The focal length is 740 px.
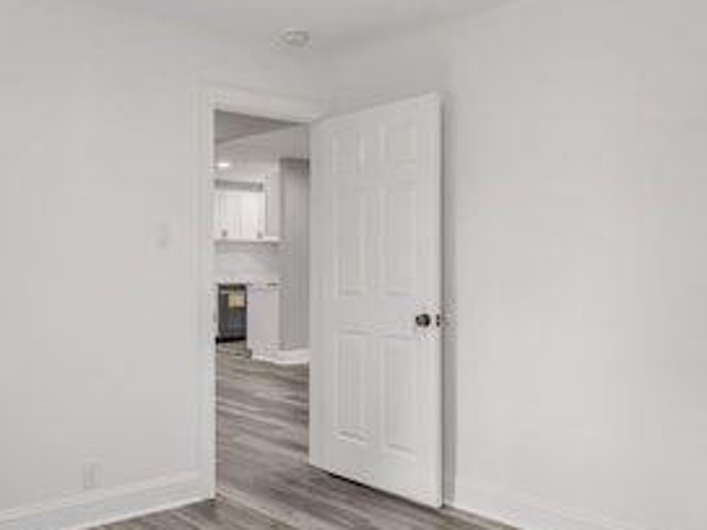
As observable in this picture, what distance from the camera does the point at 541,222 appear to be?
3661 millimetres

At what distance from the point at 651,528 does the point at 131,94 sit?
9.70 feet

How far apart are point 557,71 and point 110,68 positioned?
81.0 inches

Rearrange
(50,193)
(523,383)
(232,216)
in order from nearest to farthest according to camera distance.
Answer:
1. (50,193)
2. (523,383)
3. (232,216)

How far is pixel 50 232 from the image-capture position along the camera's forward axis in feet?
10.3

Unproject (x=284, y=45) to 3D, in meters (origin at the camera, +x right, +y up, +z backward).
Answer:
(-0.42, 1.25, -4.20)

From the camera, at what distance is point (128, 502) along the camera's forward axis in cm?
342

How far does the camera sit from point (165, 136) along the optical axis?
11.9 ft

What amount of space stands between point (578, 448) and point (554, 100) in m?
1.56

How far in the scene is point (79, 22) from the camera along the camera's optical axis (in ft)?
10.7

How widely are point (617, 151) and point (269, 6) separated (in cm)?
168

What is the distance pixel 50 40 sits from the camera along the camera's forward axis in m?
3.16

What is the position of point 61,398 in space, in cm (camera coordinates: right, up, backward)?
(-136, -62, -319)

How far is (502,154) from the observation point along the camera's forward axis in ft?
12.4

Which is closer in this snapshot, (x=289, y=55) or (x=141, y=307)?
(x=141, y=307)

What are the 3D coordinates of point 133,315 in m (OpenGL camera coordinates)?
(-1.10, -0.25, -3.49)

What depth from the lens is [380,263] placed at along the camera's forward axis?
13.5 ft

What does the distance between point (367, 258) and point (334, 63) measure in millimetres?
1230

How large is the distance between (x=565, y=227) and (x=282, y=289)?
215 inches

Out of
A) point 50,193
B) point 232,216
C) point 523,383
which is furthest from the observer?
point 232,216

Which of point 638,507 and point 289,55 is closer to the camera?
point 638,507

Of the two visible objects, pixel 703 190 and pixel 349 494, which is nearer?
pixel 703 190

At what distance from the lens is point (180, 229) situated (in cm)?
369
